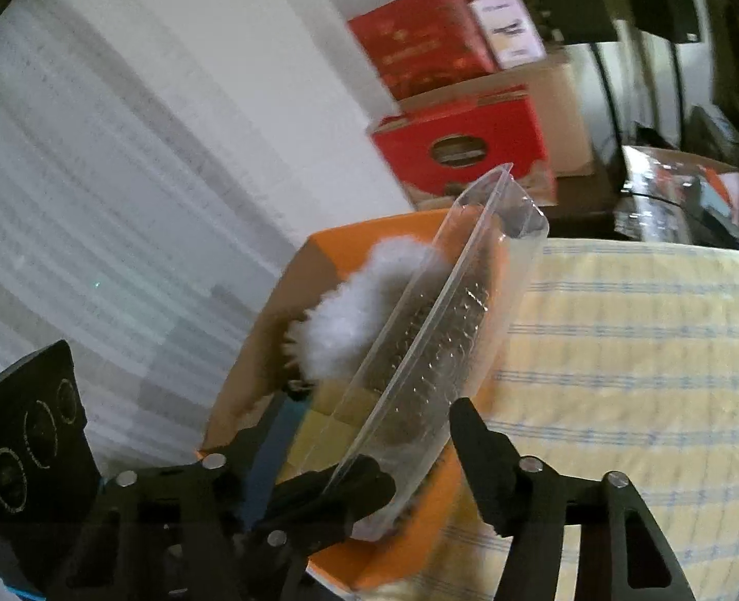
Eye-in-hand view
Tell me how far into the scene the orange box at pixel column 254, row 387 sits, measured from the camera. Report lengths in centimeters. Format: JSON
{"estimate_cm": 33.8}
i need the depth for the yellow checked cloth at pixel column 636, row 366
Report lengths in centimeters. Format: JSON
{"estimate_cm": 18.8}
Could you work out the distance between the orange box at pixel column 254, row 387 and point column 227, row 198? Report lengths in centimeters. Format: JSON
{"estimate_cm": 25.2}
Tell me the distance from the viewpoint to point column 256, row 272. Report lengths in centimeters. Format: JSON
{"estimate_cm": 48.4}
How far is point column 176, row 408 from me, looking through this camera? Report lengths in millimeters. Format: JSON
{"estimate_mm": 458}
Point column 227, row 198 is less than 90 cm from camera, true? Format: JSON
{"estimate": true}
